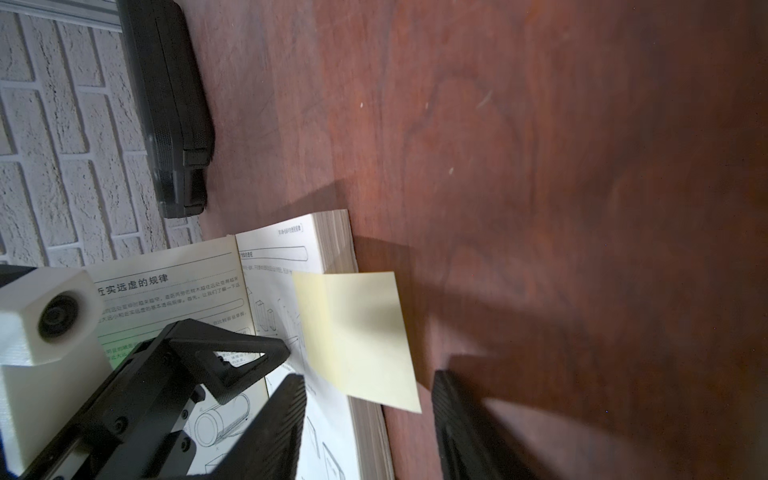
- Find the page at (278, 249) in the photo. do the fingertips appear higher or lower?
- In the photo, the fingertips appear lower than the page at (278, 249).
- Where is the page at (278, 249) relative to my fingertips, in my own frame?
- 58 millimeters left, 8 millimeters up and 80 millimeters forward in the gripper frame.
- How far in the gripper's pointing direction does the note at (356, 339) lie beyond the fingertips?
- About 22 millimeters along the axis.
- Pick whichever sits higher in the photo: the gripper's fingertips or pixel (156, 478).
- In the photo, the gripper's fingertips appear higher than pixel (156, 478).
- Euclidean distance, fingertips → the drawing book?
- Roughly 198 millimeters.
